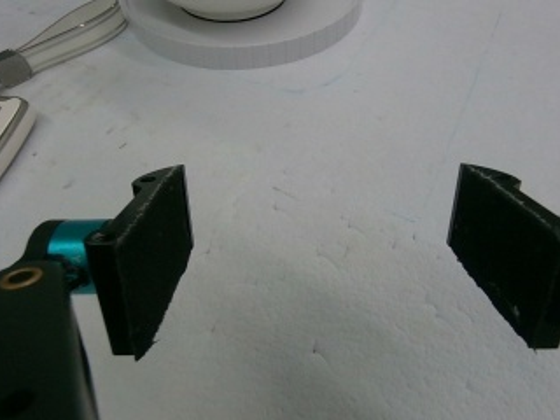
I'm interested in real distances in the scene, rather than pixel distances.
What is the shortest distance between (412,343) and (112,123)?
18.1 cm

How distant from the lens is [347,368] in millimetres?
130

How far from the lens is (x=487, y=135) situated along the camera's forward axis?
19.2 cm

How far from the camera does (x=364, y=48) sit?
0.241 m

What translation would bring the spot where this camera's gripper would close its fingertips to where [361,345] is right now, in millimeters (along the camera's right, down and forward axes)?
(17, 42, 22)

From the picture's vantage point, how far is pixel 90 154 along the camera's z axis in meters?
0.194

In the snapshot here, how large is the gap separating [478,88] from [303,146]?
0.111 meters

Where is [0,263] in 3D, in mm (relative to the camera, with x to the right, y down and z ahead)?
(-116, 22, 159)

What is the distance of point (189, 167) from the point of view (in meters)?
0.186

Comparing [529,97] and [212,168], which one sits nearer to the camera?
[212,168]

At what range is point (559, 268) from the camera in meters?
0.071

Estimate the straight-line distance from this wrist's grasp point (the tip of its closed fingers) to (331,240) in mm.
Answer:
49

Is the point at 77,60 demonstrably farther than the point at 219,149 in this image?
Yes

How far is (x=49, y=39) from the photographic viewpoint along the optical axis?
0.233 meters

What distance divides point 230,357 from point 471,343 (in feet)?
0.280

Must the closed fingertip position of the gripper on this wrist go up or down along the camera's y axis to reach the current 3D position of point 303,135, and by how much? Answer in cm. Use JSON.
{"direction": "up", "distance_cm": 4.5}

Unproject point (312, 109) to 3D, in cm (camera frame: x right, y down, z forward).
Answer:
(1.8, -5.5, 20.8)

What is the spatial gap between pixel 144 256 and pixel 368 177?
122mm

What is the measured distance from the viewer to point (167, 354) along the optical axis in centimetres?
13.5

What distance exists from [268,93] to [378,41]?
0.288 ft

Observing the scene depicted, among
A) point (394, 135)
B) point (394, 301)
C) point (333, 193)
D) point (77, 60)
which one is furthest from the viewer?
point (77, 60)

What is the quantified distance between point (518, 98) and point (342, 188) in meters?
0.122

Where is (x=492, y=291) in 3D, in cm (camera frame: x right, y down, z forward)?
(5.2, 2.0, 9.1)

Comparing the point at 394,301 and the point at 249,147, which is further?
the point at 249,147

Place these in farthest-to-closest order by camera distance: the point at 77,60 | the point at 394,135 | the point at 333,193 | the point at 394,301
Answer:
the point at 77,60
the point at 394,135
the point at 333,193
the point at 394,301

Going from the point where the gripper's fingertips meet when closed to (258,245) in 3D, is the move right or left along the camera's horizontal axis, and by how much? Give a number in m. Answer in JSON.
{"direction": "left", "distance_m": 0.021}

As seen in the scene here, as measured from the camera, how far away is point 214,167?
7.31 inches
